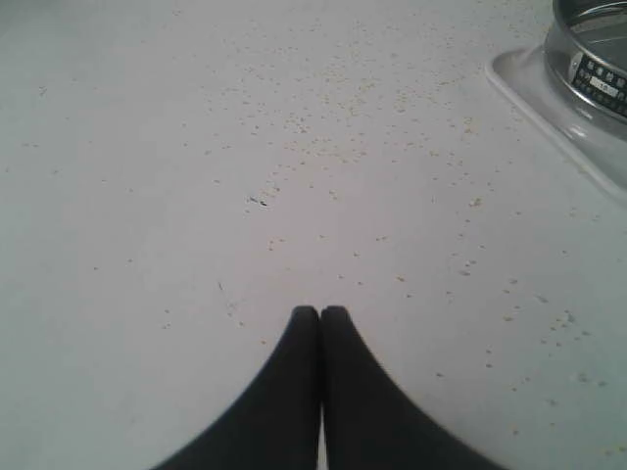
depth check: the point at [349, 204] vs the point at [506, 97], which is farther point at [506, 97]
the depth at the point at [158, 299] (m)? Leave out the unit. 0.270
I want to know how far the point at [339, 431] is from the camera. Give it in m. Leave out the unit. 0.069
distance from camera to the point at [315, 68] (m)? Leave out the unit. 0.433
